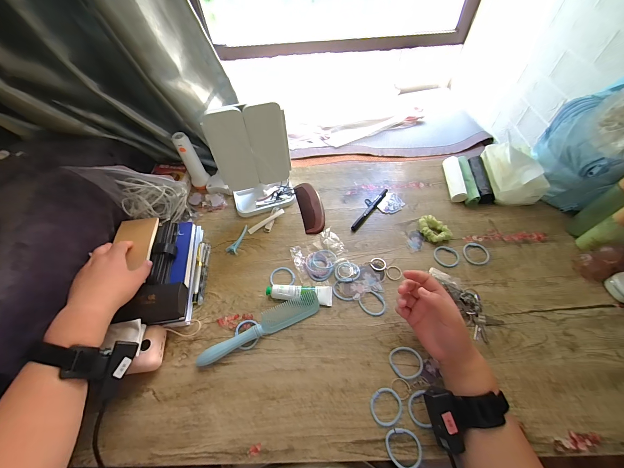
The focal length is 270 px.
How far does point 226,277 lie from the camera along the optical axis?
0.537m

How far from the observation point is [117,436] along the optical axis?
39.5 cm

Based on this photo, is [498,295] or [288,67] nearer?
[498,295]

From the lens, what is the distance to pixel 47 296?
38.3 centimetres

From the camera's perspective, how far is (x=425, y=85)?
1.243 meters

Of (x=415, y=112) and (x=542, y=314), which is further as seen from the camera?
(x=415, y=112)

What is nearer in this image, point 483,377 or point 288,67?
point 483,377

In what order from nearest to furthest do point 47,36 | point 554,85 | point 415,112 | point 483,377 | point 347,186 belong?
point 483,377
point 47,36
point 347,186
point 554,85
point 415,112

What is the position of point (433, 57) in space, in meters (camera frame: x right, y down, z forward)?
(0.535, -0.777, 1.180)

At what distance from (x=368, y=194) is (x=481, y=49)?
2.963ft

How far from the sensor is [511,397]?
0.402 m

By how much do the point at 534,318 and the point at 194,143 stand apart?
76.8cm

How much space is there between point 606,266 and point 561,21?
679 millimetres

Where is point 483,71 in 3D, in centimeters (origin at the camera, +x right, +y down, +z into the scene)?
(66.8, -63.3, 104.0)

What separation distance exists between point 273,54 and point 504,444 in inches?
53.25

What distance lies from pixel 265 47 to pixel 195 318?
3.695 feet

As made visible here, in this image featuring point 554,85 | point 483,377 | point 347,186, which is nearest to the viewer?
point 483,377

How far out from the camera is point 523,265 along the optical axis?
527 millimetres

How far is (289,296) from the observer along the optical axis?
0.484 meters

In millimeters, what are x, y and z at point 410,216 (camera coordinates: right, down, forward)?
(221, -40, 604)

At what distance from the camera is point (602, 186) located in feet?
1.643

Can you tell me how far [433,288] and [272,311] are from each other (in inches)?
10.54

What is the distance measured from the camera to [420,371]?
42.1 centimetres
